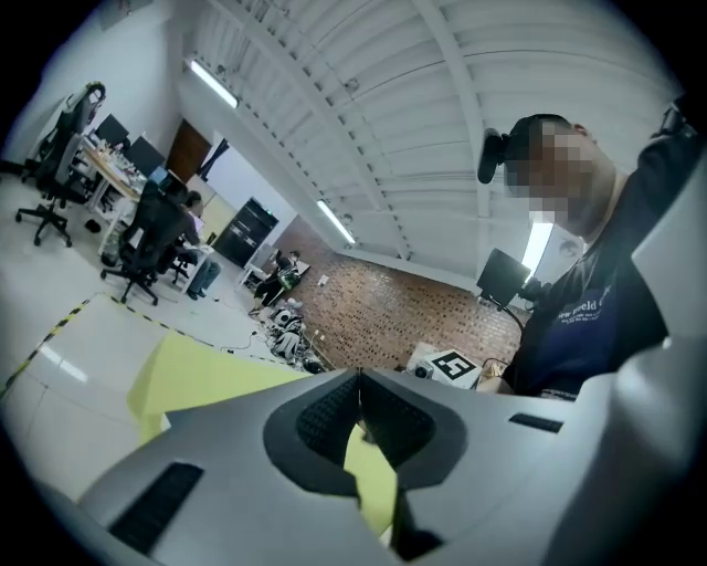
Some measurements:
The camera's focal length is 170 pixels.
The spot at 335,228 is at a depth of 422.6 centimeters.
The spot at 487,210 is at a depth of 141.1 centimeters.
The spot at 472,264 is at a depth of 246.7 centimeters.
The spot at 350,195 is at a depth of 282.9 centimeters.
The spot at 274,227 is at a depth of 760.4 centimeters.
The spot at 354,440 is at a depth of 40.8 centimeters.
